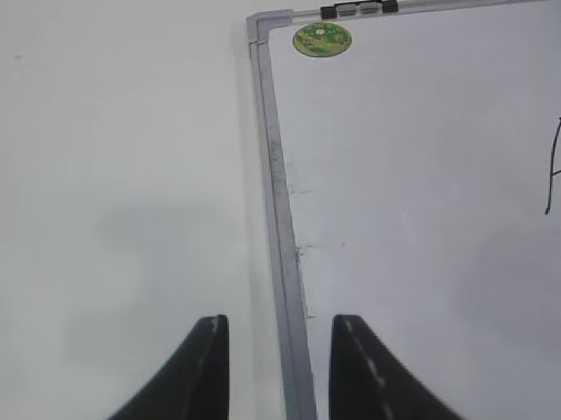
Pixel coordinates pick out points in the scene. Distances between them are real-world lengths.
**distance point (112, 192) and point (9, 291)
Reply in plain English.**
The real-world distance between point (112, 192) and point (9, 291) is approximately 8.9 cm.

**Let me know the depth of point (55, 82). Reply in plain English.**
Point (55, 82) is at a depth of 43.9 cm.

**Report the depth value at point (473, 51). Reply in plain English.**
The picture puts point (473, 51) at a depth of 47.2 cm.

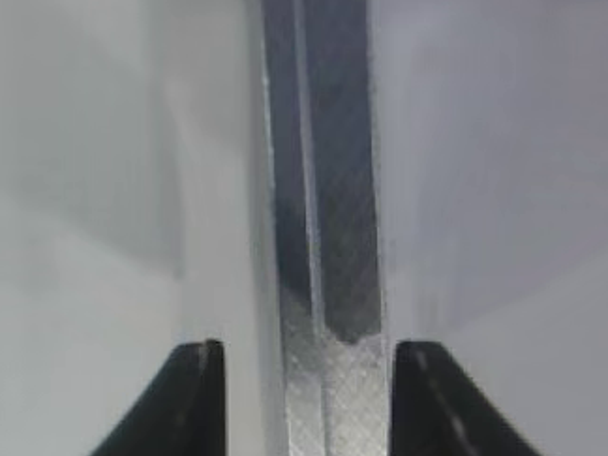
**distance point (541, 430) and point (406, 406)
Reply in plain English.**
The real-world distance between point (541, 430) and point (406, 406) is approximately 2.4 cm.

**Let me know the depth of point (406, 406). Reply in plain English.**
Point (406, 406) is at a depth of 10.8 cm.

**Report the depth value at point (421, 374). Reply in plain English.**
The picture puts point (421, 374) at a depth of 10.7 cm.

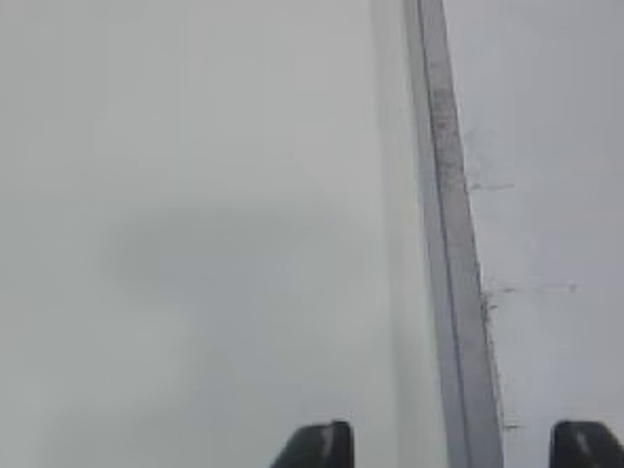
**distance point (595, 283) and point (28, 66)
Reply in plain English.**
The real-world distance between point (595, 283) and point (28, 66) is approximately 23.6 cm.

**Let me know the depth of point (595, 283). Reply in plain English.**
Point (595, 283) is at a depth of 33.3 cm.

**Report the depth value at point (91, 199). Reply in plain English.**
The picture puts point (91, 199) at a depth of 37.7 cm.

